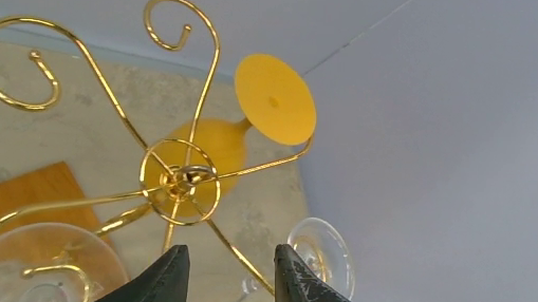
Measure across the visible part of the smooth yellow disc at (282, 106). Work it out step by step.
Physical span: about 7.4 cm
Endpoints: (239, 63), (311, 135)
Span in pixels = sqrt((311 - 239)^2 + (135 - 63)^2) = 102 px
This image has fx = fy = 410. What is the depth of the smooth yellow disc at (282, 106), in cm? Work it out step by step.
Distance from the camera = focal length * physical span / span in pixels = 410 * 7.4 / 102 = 29.7 cm
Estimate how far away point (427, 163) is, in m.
0.667
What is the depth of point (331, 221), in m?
0.812
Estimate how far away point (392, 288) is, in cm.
71.4
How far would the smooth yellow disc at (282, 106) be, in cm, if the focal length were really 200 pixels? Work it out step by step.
Distance from the camera = focal length * physical span / span in pixels = 200 * 7.4 / 102 = 14.5 cm
